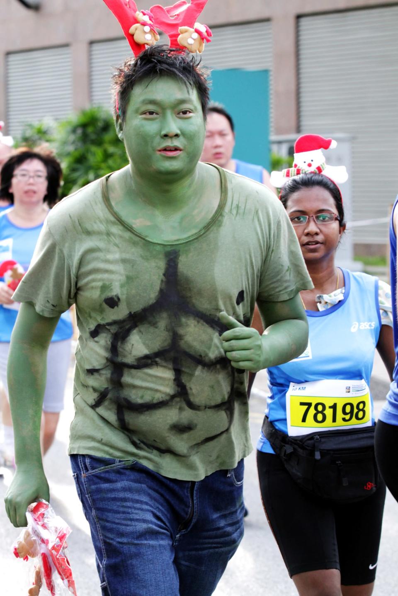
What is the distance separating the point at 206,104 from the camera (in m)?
5.04

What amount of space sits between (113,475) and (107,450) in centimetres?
8

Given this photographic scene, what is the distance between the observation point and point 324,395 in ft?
20.5

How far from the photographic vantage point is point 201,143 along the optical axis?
4859 mm

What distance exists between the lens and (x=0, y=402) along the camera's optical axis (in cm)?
1299

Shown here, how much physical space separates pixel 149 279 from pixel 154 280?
1 cm

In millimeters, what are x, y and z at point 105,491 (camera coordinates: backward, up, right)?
(-4871, -536, -257)

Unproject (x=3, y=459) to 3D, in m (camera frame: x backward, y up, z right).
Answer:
(-12.62, -1.16, -1.40)

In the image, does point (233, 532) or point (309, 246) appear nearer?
point (233, 532)

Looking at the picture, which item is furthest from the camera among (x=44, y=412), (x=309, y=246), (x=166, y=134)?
(x=44, y=412)

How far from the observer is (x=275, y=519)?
621 cm

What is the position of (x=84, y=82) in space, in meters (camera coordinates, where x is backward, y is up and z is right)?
(-49.03, 6.01, -3.18)

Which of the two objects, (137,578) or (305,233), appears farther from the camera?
(305,233)

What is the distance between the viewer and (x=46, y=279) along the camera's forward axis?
493cm

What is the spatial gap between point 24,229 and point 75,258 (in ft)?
23.6

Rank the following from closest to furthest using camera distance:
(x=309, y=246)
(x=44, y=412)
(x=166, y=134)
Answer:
(x=166, y=134) < (x=309, y=246) < (x=44, y=412)

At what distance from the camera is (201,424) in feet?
16.4

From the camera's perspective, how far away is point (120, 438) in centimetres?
496

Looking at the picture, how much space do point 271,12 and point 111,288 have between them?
38.0 meters

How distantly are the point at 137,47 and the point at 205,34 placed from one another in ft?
0.81

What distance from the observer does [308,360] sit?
6305mm

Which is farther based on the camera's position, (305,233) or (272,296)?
(305,233)

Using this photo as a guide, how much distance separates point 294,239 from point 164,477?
0.83 metres
